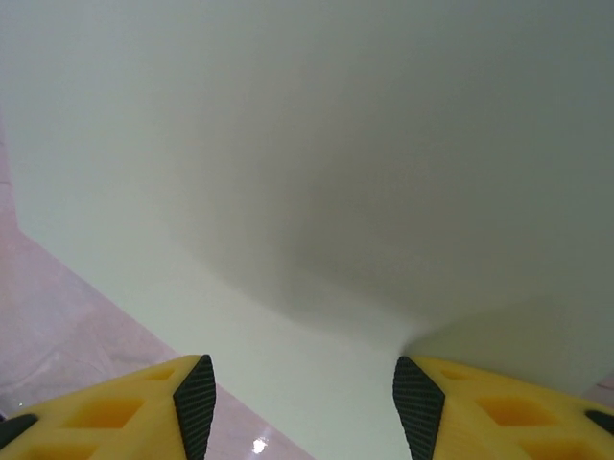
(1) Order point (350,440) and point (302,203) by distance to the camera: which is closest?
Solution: point (302,203)
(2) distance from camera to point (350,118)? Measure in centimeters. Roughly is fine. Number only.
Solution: 7
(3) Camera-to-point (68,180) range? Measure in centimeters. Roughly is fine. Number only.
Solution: 13
